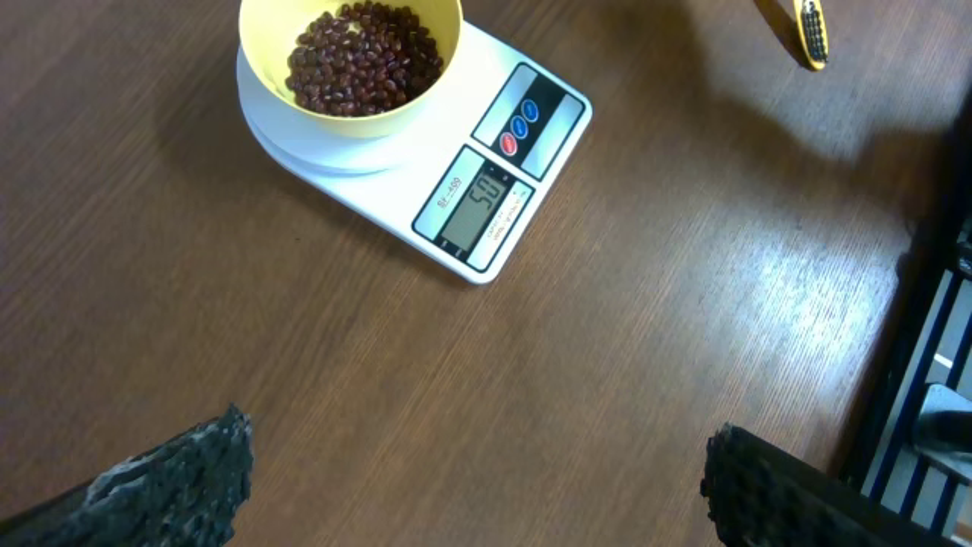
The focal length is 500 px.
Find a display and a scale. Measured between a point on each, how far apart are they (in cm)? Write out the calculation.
Display: at (480, 202), depth ≈ 32.0 cm
Scale: at (447, 181), depth ≈ 31.7 cm
Gap across the image ≈ 2.5 cm
Depth gap = 32.0 − 31.7 = 0.3 cm
Straight-line distance = √(gap across the image² + depth gap²) = √(2.5² + 0.3²) = 2.5 cm
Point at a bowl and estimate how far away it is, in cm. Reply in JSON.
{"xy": [261, 40], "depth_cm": 27.4}
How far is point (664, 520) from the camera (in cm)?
30.7
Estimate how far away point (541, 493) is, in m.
0.304
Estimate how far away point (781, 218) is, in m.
0.354
